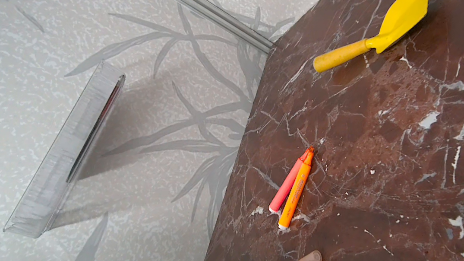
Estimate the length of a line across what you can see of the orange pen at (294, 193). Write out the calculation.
Actual span ≈ 12.2 cm
Opposite edges: (281, 228), (313, 149)
Span in pixels = √((313 − 281)² + (228 − 149)²) = 85 px
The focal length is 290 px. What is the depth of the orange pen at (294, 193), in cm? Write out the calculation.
Depth = focal length × actual span ÷ span in pixels = 290 × 12.2 ÷ 85 = 41.6 cm
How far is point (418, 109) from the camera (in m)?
0.310
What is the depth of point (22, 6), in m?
0.673
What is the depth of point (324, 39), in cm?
57.6
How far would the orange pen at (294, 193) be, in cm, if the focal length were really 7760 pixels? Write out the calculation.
Depth = focal length × actual span ÷ span in pixels = 7760 × 12.2 ÷ 85 = 1113.8 cm
